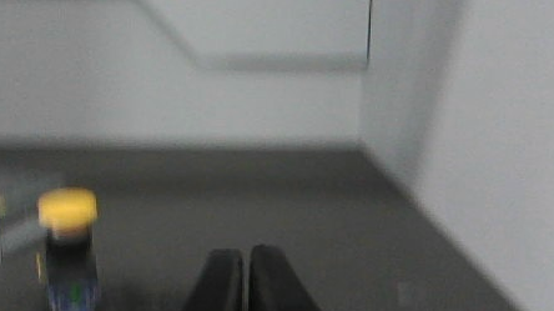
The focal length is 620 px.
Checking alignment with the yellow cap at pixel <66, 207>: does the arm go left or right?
left
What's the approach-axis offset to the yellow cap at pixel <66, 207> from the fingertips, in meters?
approximately 0.273 m
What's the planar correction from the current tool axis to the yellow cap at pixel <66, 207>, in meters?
left: 0.117 m and down: 0.123 m
